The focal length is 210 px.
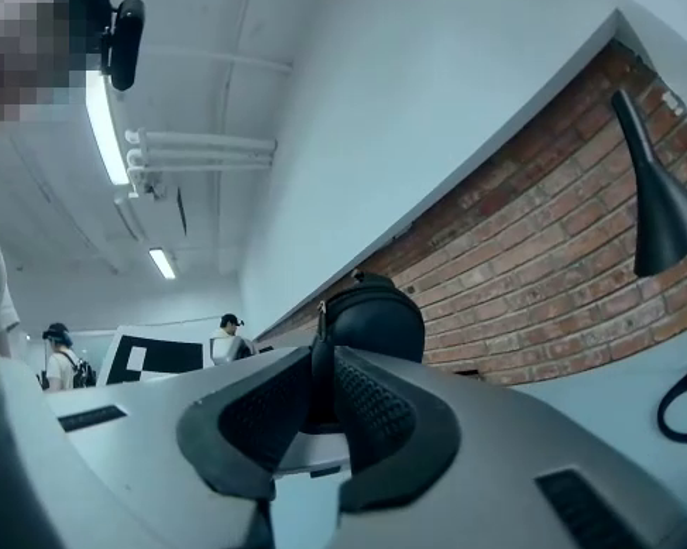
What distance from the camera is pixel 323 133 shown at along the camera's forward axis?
3.633 ft

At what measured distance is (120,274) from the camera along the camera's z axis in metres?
3.042

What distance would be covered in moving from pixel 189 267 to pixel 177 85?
357.7 centimetres

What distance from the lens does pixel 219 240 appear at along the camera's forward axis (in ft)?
10.838

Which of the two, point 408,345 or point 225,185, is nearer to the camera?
point 408,345

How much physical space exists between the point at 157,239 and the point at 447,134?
12.839ft

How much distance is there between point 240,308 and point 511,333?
15.138 feet

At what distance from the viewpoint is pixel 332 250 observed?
46.33 inches

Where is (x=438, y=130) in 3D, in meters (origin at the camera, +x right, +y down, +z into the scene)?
(0.304, -0.431, 0.550)

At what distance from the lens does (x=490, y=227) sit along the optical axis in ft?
1.968

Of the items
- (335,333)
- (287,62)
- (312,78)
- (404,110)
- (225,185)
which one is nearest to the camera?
(335,333)

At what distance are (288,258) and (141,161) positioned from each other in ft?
5.494

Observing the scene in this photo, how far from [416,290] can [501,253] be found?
369mm

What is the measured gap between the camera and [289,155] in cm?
156.6

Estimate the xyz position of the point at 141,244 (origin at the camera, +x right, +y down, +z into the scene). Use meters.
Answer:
(-3.249, -0.387, 2.565)

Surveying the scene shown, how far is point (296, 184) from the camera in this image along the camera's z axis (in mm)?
1488

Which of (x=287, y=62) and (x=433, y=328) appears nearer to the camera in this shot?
(x=433, y=328)

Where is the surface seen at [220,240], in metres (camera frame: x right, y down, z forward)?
(-2.131, -0.556, 3.315)

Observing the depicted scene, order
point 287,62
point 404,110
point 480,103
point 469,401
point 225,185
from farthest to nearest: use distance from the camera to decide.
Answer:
point 225,185 → point 287,62 → point 404,110 → point 480,103 → point 469,401

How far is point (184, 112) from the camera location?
1.339m

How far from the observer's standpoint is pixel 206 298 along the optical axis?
395.9 centimetres

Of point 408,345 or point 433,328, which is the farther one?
point 433,328

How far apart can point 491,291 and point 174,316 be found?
4844mm
